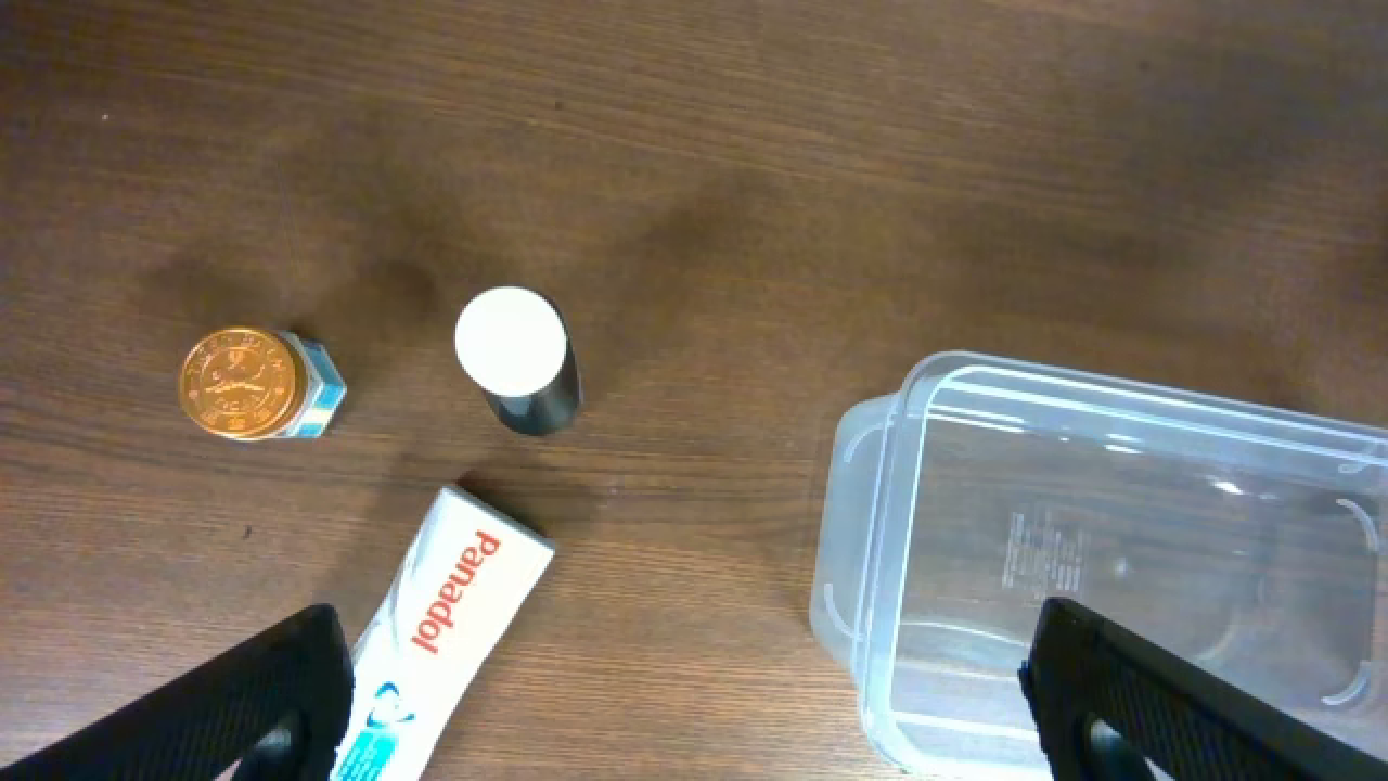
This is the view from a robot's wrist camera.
Where should a robot be, left or right of the gold-lidded jar, to pull it away from the side edge of the picture it's nearest?
right

Held up as a printed transparency and seen from its printed side, which side of the white cap seen at column 508, row 335 would the gold-lidded jar be on, right or left?
left

If the white toothpaste box seen at column 480, row 556 were slid straight up to the top edge of the photo, would it still be in the left half?
yes

